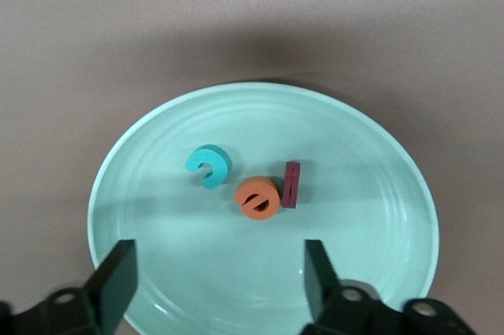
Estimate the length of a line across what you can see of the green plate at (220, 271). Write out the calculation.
Physical size ≈ 18.7 cm
Opposite edges: (88, 210), (434, 210)
Size in the image = 434 − 88 = 346 px
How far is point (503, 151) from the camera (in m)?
0.202
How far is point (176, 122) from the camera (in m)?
0.199
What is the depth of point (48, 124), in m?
0.222
